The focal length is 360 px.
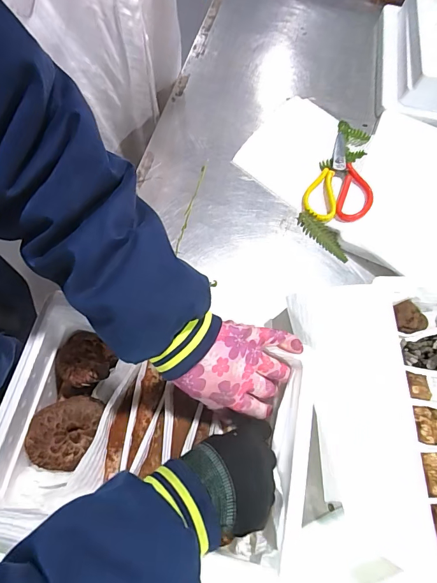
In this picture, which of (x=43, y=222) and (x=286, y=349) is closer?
(x=43, y=222)

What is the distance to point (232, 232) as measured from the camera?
1.888 feet

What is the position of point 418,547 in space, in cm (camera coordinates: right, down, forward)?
(21.8, 27.8, 39.7)

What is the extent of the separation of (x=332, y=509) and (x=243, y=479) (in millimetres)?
205

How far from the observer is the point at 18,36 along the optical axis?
0.224 meters

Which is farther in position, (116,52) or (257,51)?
(257,51)

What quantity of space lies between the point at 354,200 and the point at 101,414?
47.9cm

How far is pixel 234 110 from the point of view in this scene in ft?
2.202

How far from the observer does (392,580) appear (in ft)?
1.263

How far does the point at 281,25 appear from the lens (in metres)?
0.768

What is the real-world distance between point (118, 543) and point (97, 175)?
254 mm

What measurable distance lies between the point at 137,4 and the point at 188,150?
20.7 cm

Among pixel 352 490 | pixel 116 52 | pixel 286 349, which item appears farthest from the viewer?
pixel 116 52

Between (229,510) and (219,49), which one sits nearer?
(229,510)

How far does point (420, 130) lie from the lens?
0.664 meters

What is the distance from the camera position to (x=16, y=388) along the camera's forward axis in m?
0.352

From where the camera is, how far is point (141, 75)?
0.597 metres

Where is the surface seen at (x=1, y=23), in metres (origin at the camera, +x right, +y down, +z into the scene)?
(-0.129, -0.159, 0.217)

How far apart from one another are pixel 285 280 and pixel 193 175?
23.7 cm

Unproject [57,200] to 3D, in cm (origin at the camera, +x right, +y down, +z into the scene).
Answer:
(-11.8, -6.6, 26.6)

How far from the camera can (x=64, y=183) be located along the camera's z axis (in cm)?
26.5

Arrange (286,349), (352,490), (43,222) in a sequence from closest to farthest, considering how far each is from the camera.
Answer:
(43,222) → (286,349) → (352,490)

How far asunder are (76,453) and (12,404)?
0.283 ft
